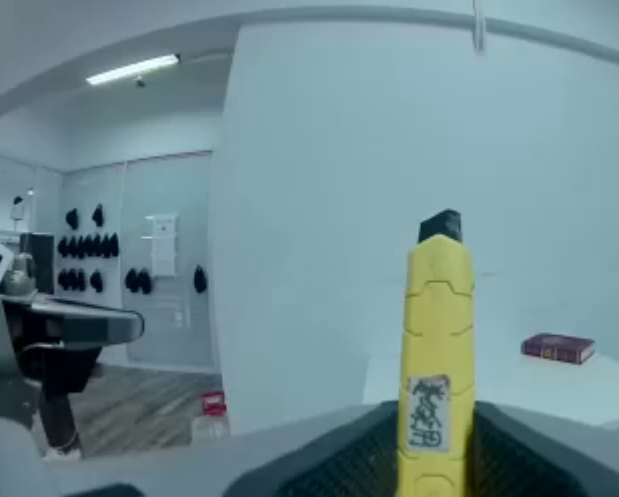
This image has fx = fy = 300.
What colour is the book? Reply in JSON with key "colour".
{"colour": "maroon"}
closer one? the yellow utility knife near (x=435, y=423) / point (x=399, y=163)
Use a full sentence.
Looking at the yellow utility knife near (x=435, y=423) and point (x=399, y=163), what sits nearer the lens is the yellow utility knife near (x=435, y=423).
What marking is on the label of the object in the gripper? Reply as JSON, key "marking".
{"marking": "dark handwritten-looking scribbles"}
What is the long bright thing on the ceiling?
a fluorescent tube light
